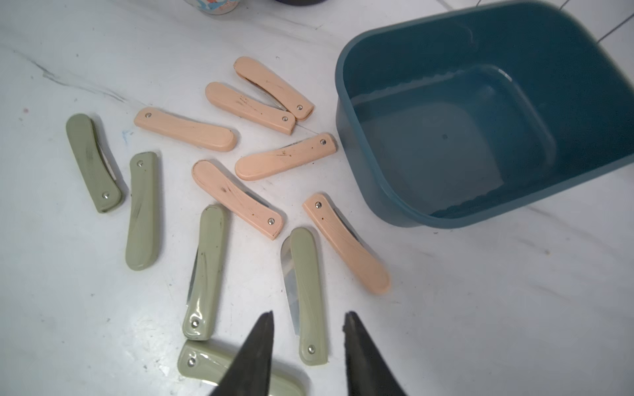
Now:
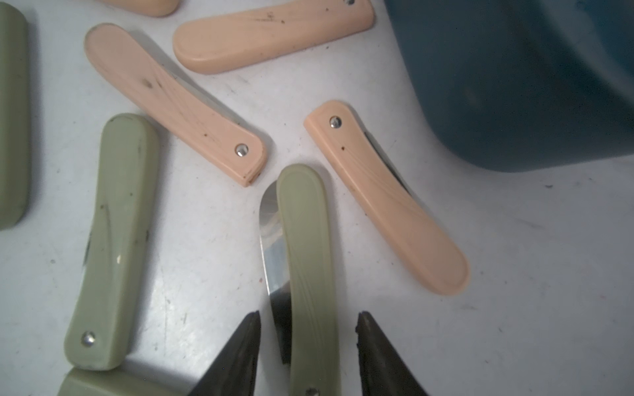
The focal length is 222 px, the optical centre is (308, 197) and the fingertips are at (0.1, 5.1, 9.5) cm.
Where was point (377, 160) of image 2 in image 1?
[340, 224]
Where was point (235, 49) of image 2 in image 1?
[266, 170]
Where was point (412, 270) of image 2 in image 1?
[362, 282]
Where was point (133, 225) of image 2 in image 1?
[217, 263]
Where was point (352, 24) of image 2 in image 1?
[325, 153]
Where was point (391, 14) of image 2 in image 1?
[344, 147]
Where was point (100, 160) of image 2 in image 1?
[200, 230]
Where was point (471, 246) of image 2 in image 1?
[394, 268]
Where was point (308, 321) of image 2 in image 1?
[308, 312]
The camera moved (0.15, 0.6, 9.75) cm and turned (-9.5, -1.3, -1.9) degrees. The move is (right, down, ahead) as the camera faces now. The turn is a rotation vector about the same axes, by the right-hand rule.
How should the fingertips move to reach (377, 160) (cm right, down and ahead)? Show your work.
In image 1: (340, 224)
Lens distortion: small
Corrected for the turn = (340, 224) rotated by (9.5, 1.3, 1.9) degrees = (345, 188)
Disparity in x = 345 − 377 = -32 px
Pixels from centre = 345 − 308 = 37 px
Depth = (focal length × move right − pixels from centre × move ahead) / disparity = (222 × 0.15 − 37 × 9.75) / (-32) = (33.3 − 360.75) / (-32) = -327.45 / (-32) = 10.2 cm
Right of the camera = (x − centre x) × depth / focal length = (377 − 308) × 10.2 / 222 = 3.2 cm
Down from the camera = (y − centre y) × depth / focal length = (160 − 197) × 10.2 / 222 = -1.7 cm
Offset = (right, down, depth) − fingertips = (3.2, -1.7, 10.2) − (0.1, 5.1, 9.5) = (3.1, -6.8, 0.7) cm
Would closing now pinch that exact spot? no
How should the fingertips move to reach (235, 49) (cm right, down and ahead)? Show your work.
In image 1: (266, 170)
Lens distortion: small
Corrected for the turn = (266, 170) rotated by (9.5, 1.3, 1.9) degrees = (271, 130)
Disparity in y = 130 − 49 = 81 px
Pixels from centre = 130 − 197 = -67 px
Depth = (focal length × move down − pixels from centre × move ahead) / disparity = (222 × 0.6 − (-67) × 9.75) / 81 = (133.2 − (-653.25)) / 81 = 786.45 / 81 = 9.7 cm
Right of the camera ≈ -3.2 cm
Down from the camera ≈ -6.0 cm
Offset = (right, down, depth) − fingertips = (-3.2, -6.0, 9.7) − (0.1, 5.1, 9.5) = (-3.3, -11.1, 0.2) cm
Would closing now pinch that exact spot? no
